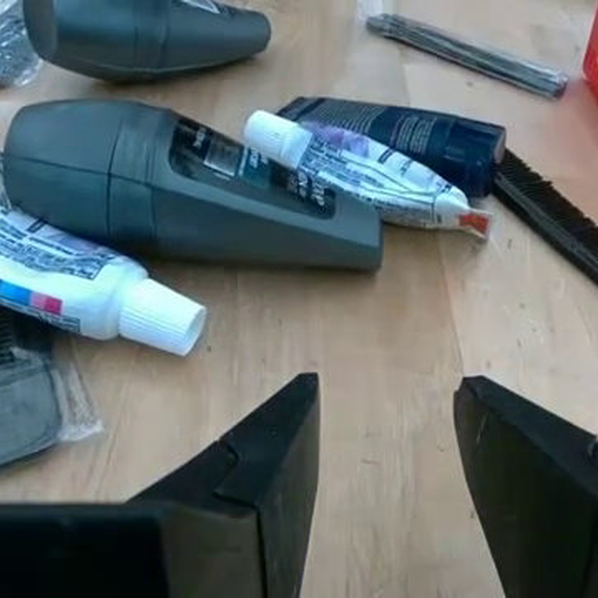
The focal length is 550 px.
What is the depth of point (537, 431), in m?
0.08
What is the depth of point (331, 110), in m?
0.23
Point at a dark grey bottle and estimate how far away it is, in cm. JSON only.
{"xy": [181, 183], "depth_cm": 14.8}
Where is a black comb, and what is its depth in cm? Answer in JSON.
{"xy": [580, 249], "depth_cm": 20.4}
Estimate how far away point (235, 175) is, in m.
0.15
